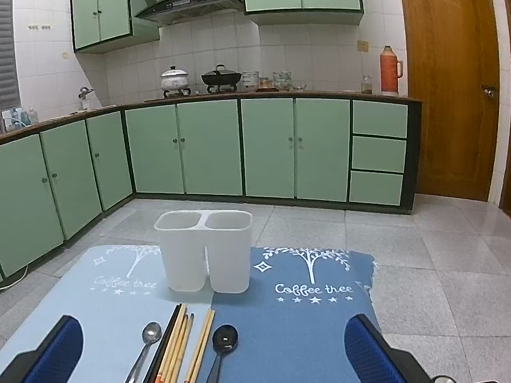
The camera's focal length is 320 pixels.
distance camera the black spoon @ 226,337
a: 0.12 m
b: 0.42 m
c: 0.28 m
d: 0.19 m
b

How wide must the gripper open to fit around the white two-compartment utensil holder @ 185,231?
a: 0.23 m
b: 0.14 m
c: 0.37 m
b

What depth does the camera see the metal spoon @ 151,335 at?
a: 0.44 m
b: 0.29 m
a

